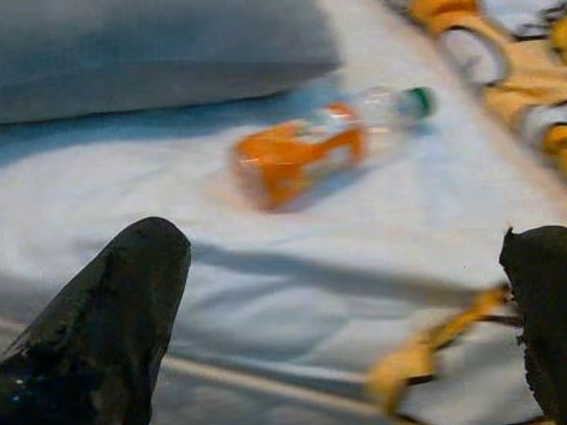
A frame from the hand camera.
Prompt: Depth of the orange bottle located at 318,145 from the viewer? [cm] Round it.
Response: 37cm or so.

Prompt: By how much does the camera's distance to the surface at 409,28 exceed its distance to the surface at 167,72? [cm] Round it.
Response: I'd say 18cm.

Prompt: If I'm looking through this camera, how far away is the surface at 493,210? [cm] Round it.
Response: Close to 37cm.

